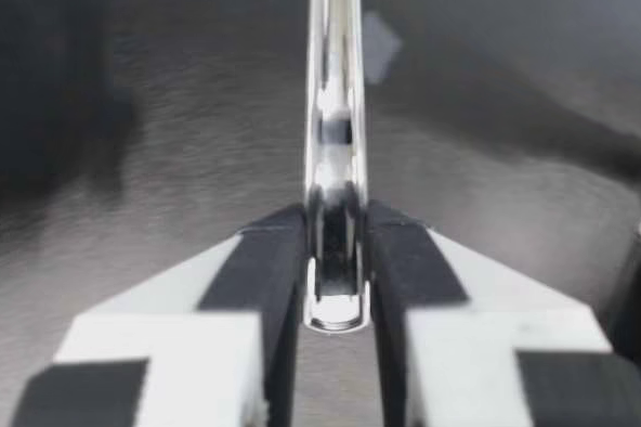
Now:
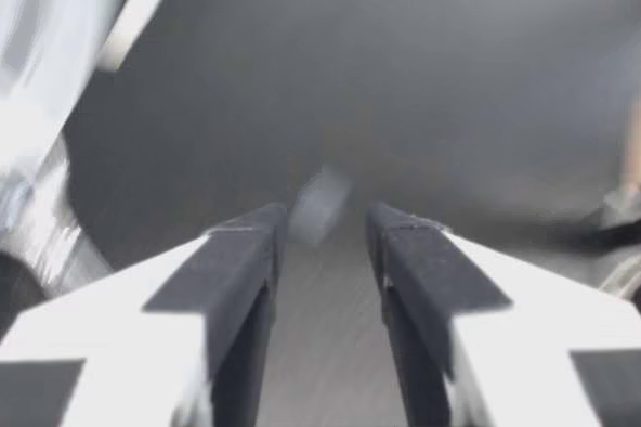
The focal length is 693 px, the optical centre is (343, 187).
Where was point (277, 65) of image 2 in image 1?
out of view
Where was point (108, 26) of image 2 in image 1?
out of view
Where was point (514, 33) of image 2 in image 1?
out of view
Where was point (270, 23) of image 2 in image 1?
out of view
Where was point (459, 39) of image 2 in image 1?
out of view
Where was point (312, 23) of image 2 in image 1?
out of view
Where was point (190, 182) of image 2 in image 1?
out of view
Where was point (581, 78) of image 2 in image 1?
out of view
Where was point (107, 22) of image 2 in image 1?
out of view
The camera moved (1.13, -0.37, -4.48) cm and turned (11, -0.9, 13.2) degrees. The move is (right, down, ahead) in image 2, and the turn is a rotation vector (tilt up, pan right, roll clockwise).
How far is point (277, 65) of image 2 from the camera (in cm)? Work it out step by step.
Same point in image 1: out of view, so can't triangulate
Depth ≈ 29.6 cm
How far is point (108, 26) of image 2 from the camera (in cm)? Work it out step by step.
Same point in image 1: out of view, so can't triangulate
Depth ≈ 25.5 cm
